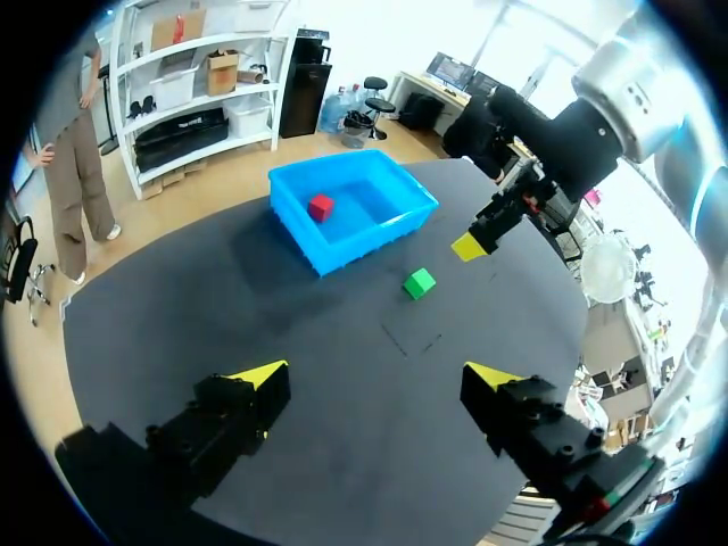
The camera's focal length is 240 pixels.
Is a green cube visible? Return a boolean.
true

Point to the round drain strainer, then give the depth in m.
I can't tell, because I don't see any round drain strainer.

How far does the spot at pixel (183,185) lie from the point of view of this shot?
1.105 m

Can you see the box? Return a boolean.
true

